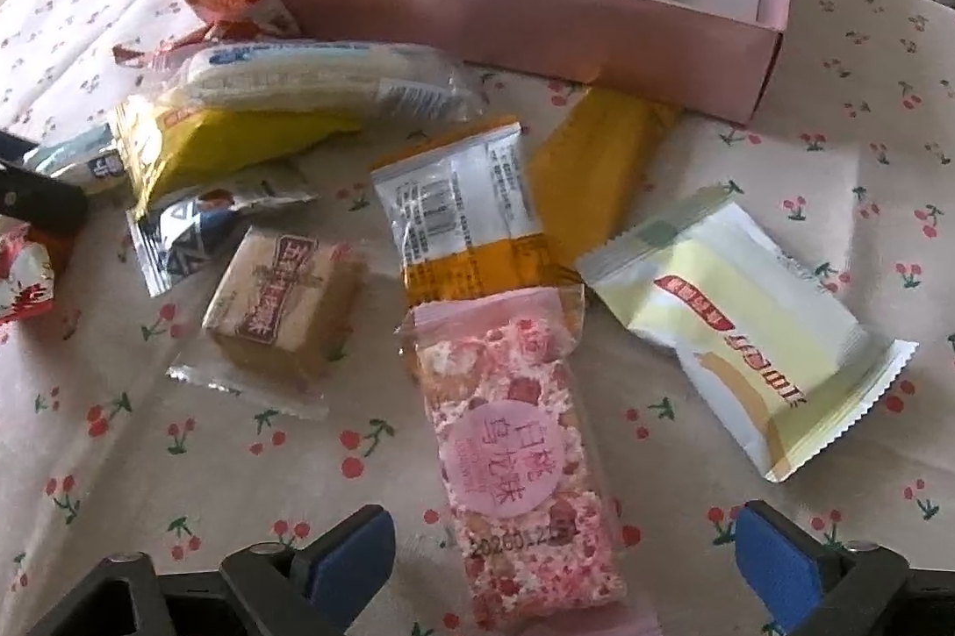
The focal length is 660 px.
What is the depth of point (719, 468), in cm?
17.1
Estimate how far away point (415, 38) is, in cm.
23.5
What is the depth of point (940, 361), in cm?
19.0
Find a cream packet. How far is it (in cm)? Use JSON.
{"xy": [743, 329], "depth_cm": 17.9}
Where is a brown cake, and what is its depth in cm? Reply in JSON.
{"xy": [286, 296], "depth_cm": 16.8}
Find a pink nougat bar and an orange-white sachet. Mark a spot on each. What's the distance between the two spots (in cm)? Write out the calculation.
Pink nougat bar: pixel (524, 443), depth ≈ 14.5 cm
Orange-white sachet: pixel (471, 215), depth ≈ 18.3 cm
Gap in the image plane ≈ 6.2 cm
Depth gap = 18.3 - 14.5 = 3.8 cm
Total distance = sqrt(gap in the image plane^2 + depth gap^2) = sqrt(6.2^2 + 3.8^2) = 7.3 cm
